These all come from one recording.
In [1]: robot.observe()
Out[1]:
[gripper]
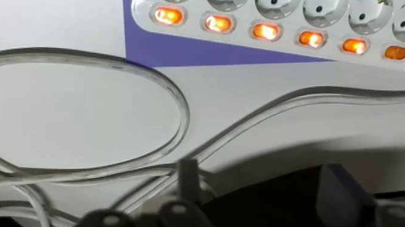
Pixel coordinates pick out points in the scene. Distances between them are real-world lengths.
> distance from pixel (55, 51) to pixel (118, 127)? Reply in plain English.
Straight-line distance, pixel (55, 51) to pixel (118, 127): 97 mm.
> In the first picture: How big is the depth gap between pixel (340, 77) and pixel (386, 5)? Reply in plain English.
With pixel (386, 5) set to zero depth, pixel (340, 77) sits at 64 mm.
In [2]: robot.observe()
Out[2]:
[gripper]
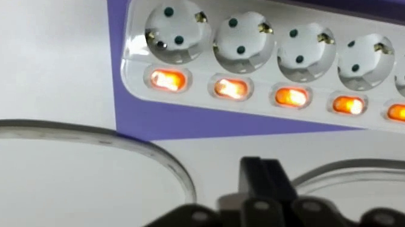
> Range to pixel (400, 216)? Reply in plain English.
In this image, the depth of pixel (400, 216) is roughly 122 mm.
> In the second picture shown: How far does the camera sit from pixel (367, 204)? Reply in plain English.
Looking through the camera, pixel (367, 204) is about 396 mm away.
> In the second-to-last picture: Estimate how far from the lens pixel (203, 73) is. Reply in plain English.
Pixel (203, 73) lies at roughly 430 mm from the camera.
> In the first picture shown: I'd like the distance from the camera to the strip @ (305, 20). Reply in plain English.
The range from the camera to the strip @ (305, 20) is 377 mm.
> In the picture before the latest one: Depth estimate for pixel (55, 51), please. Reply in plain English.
The distance between the lens and pixel (55, 51) is 394 mm.
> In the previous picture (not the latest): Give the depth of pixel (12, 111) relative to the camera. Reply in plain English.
Measured from the camera, pixel (12, 111) is 415 mm away.
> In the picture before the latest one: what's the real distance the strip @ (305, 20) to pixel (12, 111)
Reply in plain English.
Measured in 3D, the distance from the strip @ (305, 20) to pixel (12, 111) is 279 mm.
